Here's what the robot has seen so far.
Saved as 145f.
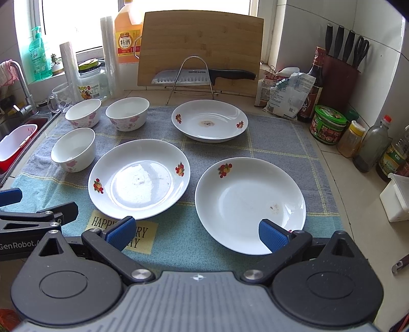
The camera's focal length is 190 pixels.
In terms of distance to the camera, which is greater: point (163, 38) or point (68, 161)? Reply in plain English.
As for point (163, 38) and point (68, 161), the farther away is point (163, 38).
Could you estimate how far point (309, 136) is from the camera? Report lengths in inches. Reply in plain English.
Measured from the camera, point (309, 136) is 18.3 inches away.
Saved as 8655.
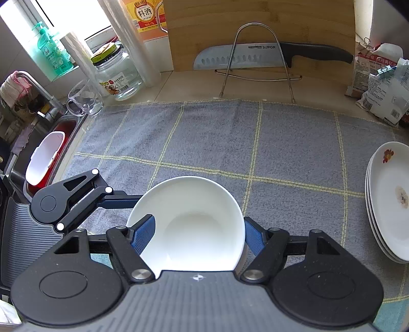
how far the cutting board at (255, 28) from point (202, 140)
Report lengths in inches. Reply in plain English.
distance from the cutting board at (255, 28) to point (202, 140) is roughly 8.7 inches
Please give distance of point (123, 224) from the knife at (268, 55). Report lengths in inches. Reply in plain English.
The vector from point (123, 224) to the knife at (268, 55) has a length of 14.7 inches.
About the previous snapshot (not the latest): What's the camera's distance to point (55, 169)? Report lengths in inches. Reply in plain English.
The distance between the lens and point (55, 169) is 13.4 inches.
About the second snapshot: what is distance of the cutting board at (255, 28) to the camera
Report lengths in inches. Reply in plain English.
The depth of the cutting board at (255, 28) is 9.3 inches.
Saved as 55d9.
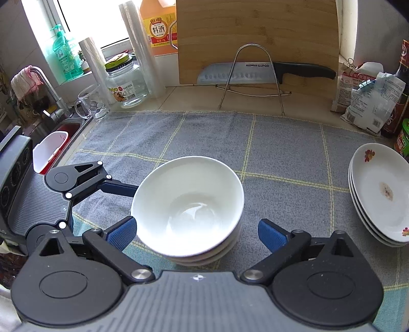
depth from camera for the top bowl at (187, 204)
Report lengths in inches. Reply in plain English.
The top bowl at (187, 204) lies at roughly 8.6 inches from the camera.
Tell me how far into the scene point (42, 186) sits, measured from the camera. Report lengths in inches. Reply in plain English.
As far as I can tell, point (42, 186) is 6.1 inches from the camera.
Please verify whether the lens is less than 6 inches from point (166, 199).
No.
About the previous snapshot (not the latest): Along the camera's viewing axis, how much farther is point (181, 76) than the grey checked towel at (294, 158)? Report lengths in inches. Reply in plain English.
The depth of point (181, 76) exceeds that of the grey checked towel at (294, 158) by 6.9 inches.
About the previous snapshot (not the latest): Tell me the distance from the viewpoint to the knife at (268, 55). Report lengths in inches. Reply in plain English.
Relative to the camera, the knife at (268, 55) sits at a depth of 10.2 inches.
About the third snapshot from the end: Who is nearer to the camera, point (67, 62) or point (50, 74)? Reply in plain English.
Between point (67, 62) and point (50, 74), the lens is nearest to point (67, 62).
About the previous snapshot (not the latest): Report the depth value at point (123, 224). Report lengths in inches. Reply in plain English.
As far as I can tell, point (123, 224) is 11.3 inches from the camera.
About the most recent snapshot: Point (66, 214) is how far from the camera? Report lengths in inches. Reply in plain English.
Seen from the camera, point (66, 214) lies at a depth of 6.1 inches.
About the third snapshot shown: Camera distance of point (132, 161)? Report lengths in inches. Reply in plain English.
The distance from the camera to point (132, 161) comes out to 13.9 inches.
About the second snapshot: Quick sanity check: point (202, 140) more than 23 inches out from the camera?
No.
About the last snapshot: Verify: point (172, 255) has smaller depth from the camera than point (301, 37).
Yes.
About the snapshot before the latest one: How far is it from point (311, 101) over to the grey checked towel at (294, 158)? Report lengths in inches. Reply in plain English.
Measured point to point, point (311, 101) and the grey checked towel at (294, 158) are 5.7 inches apart.
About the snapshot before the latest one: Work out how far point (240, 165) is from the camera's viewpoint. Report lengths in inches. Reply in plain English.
The distance from the camera to point (240, 165) is 11.0 inches.
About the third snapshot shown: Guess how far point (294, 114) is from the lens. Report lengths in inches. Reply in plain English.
The camera is separated from point (294, 114) by 14.1 inches.
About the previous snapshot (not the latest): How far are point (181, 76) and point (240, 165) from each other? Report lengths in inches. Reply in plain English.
The distance separating point (181, 76) and point (240, 165) is roughly 11.8 inches.
